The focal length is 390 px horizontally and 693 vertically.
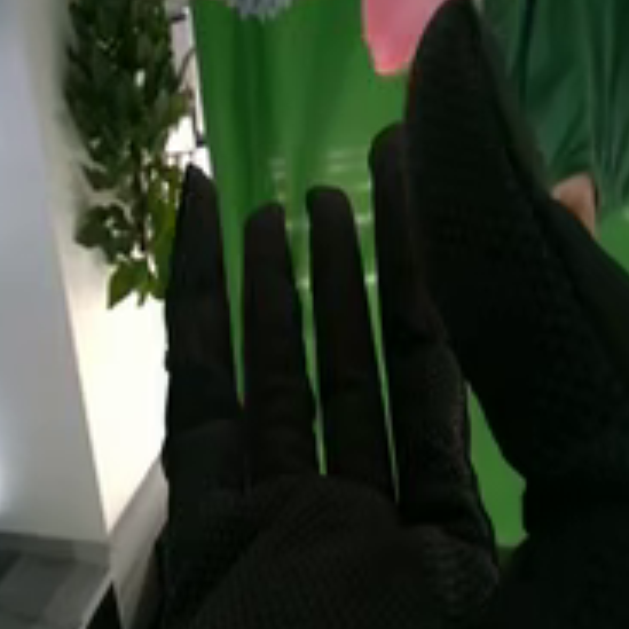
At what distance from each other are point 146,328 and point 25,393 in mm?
752

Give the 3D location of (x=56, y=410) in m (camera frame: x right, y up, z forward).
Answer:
(-1.647, -0.346, 2.475)

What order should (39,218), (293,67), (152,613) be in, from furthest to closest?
(152,613), (39,218), (293,67)

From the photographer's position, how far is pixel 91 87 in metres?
2.40

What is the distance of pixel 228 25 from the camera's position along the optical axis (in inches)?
49.79

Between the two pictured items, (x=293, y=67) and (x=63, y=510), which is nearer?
(x=293, y=67)

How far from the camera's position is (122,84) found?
7.970 ft

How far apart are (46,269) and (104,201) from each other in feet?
1.38

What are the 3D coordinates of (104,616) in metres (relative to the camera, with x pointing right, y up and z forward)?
(-1.354, -1.099, 2.507)

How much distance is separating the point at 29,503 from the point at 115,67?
1747 millimetres

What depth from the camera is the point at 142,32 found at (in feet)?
8.12

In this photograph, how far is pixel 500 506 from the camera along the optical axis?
1.37 m

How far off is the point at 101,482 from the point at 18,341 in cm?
70.6

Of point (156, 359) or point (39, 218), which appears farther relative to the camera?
point (156, 359)

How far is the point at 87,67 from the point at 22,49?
0.34m

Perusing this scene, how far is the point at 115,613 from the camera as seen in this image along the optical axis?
8.438 ft

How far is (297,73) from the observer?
1221 mm

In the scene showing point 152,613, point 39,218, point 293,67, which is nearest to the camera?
point 293,67

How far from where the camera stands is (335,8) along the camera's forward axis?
3.789ft

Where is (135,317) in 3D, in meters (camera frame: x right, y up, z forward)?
(-1.270, -0.013, 2.758)

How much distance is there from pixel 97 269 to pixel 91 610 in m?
1.21

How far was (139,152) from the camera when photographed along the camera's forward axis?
2565mm

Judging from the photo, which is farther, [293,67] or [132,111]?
[132,111]
